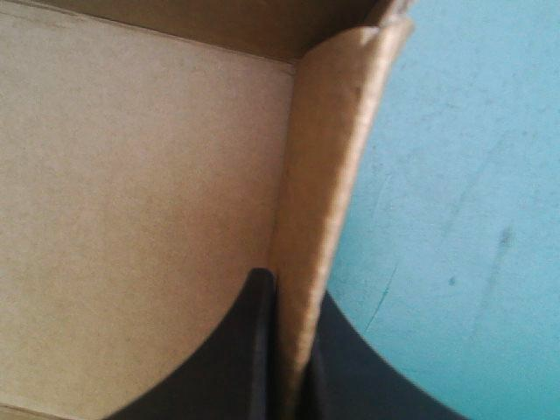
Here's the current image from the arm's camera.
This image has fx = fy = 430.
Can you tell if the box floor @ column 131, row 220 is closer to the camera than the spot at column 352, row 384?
no
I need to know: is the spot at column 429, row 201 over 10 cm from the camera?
yes
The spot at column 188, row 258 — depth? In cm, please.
20.7 cm
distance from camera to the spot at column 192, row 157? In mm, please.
202 mm
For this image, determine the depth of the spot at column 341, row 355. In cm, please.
7.9 cm
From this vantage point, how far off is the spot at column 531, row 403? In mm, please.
247 mm
